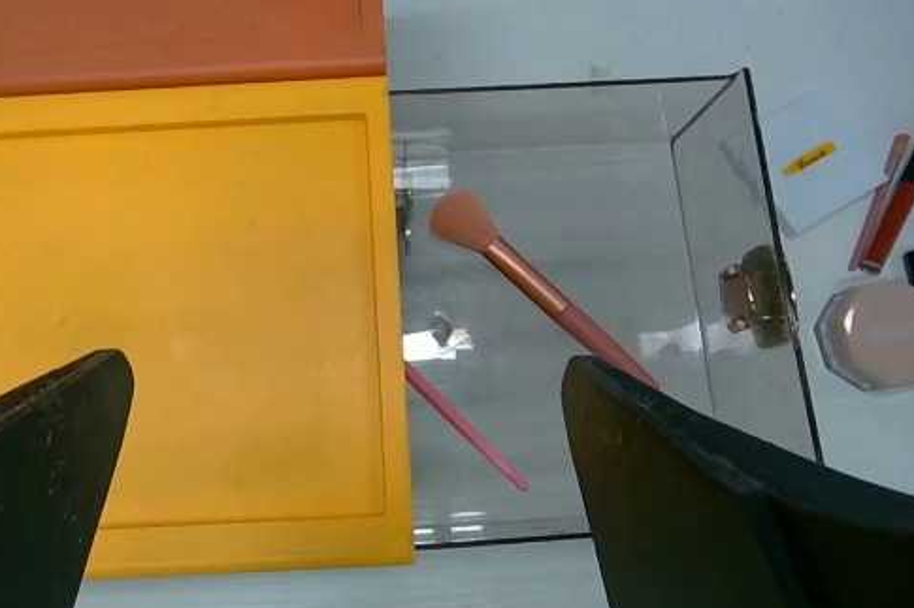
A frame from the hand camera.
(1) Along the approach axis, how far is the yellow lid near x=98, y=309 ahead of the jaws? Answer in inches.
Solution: 2.6 inches
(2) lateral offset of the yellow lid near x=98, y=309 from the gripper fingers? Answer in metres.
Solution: 0.086 metres to the left
